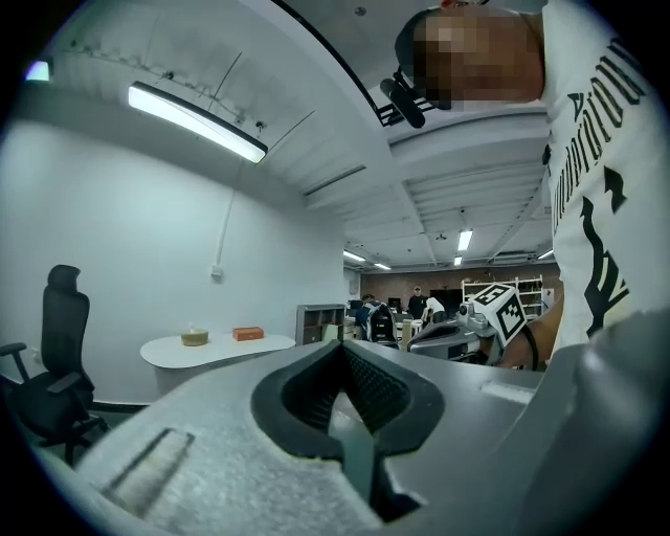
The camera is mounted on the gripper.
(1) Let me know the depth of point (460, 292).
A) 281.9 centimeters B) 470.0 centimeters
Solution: B
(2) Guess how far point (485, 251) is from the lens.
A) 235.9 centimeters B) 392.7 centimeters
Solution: B
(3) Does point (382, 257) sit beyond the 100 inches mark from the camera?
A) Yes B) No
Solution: A
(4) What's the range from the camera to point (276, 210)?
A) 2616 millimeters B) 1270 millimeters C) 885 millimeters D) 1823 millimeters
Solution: D
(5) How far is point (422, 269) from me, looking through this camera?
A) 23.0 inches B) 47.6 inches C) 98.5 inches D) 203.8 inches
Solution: D
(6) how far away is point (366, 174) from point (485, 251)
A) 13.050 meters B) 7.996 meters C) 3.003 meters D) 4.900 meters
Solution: D
